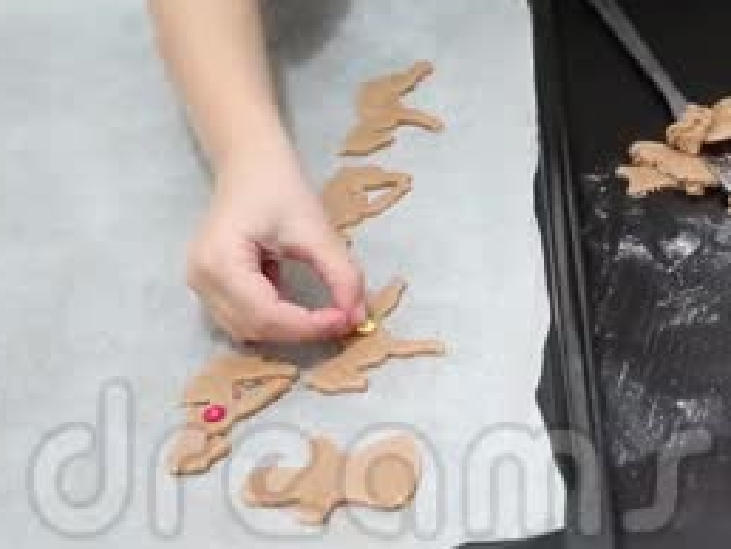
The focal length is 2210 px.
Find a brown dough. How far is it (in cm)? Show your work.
Pixel: (341, 479)
Edge pixels: (242, 493), (420, 465)
Apparent span = sqrt((420 - 242)**2 + (493 - 465)**2) = 180 px
Actual span ~ 7.0 cm
Distance from the camera = focal length * actual span / apparent span = 2210 * 7.0 / 180 = 85.9 cm
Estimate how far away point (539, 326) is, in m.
0.918
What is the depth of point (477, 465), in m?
0.864
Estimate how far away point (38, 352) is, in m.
0.935
